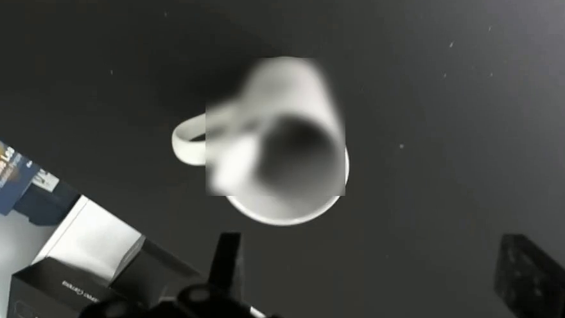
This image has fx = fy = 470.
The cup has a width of 0.097 m.
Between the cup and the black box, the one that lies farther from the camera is the black box.
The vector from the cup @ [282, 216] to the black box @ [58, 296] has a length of 0.525 m.
